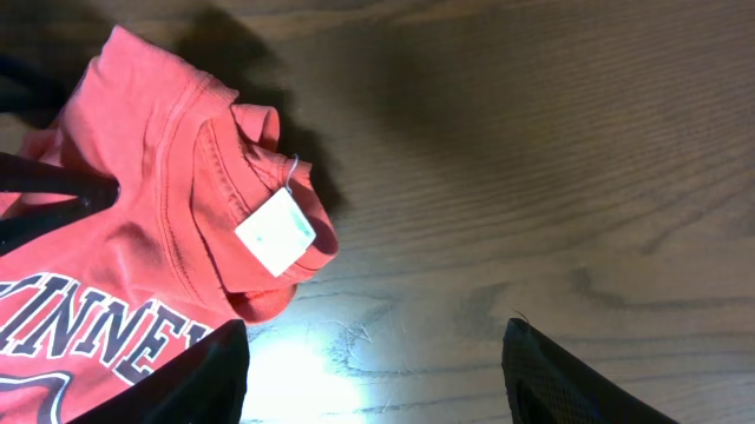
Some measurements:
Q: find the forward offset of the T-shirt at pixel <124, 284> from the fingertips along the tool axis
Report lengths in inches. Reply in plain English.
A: Counting only the direction the gripper points, the T-shirt at pixel <124, 284> is ahead of the jaw tips by 3.5 inches.
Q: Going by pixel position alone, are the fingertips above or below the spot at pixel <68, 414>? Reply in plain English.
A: In the picture, the fingertips are above the spot at pixel <68, 414>.
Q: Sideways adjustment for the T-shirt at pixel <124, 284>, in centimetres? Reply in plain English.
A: The lateral move that lines the hand up with the T-shirt at pixel <124, 284> is 12.9 centimetres to the left.
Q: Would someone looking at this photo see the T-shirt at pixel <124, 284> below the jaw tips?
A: No.
